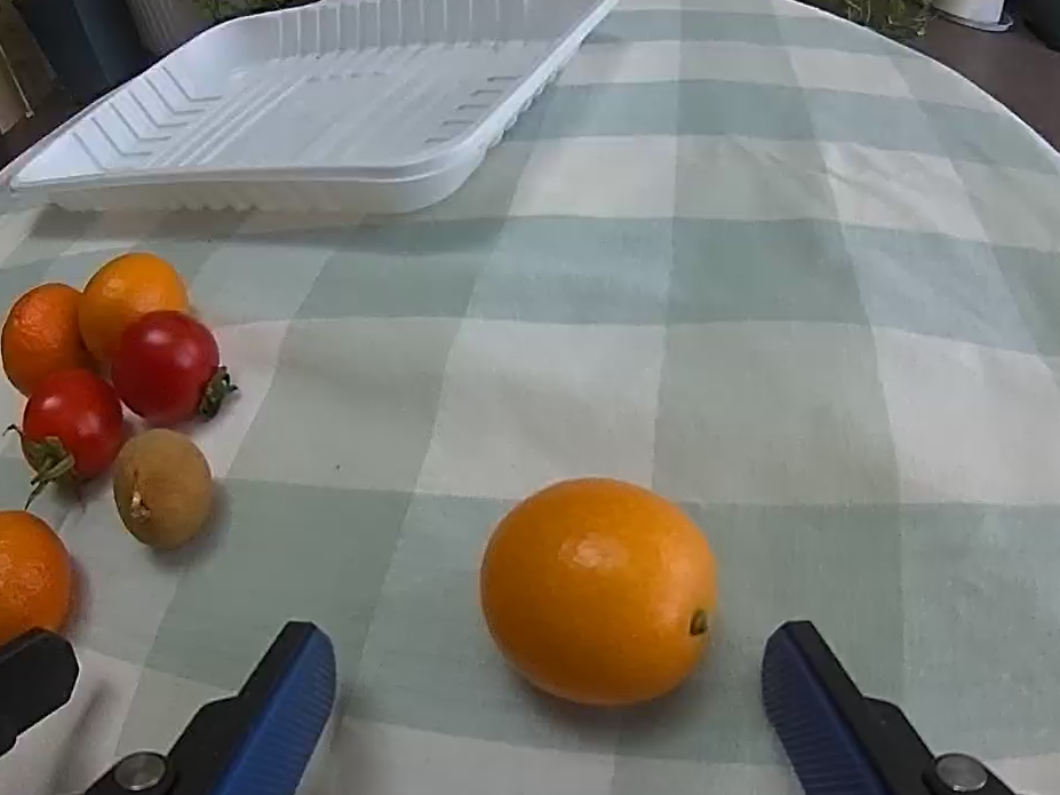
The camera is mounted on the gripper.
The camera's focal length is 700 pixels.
How far should the jaws open to grab the orange located at (x=596, y=575)? Reply in plain English.
3.8 centimetres, roughly.
Identify the one closer to the camera: the green-and-white checked cloth located at (x=767, y=271) or the white tray located at (x=373, y=101). Reply in plain English.
The green-and-white checked cloth is in front.
